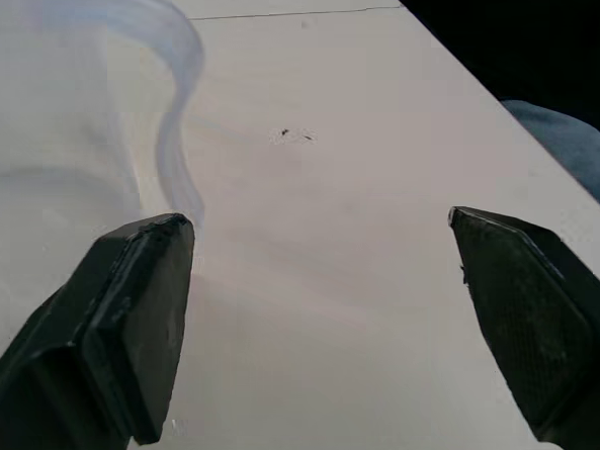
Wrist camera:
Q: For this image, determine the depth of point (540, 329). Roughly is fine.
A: 0.07 metres, roughly.
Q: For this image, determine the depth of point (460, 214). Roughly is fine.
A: 0.09 metres, roughly.
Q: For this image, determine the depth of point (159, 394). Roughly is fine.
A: 0.07 metres, roughly.
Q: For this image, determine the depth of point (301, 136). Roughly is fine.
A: 0.22 metres, roughly.
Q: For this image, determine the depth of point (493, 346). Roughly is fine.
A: 0.08 metres, roughly.
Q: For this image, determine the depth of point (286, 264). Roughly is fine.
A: 0.15 metres, roughly.
